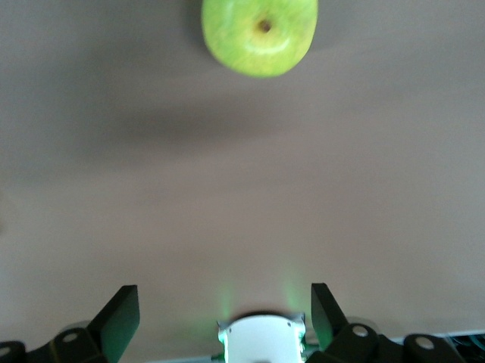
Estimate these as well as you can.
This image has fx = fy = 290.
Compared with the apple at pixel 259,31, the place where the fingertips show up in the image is lower.
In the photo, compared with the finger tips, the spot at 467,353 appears lower.
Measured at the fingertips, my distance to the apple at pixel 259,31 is 16.3 centimeters.
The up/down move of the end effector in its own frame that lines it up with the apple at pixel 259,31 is 15.5 centimeters up.
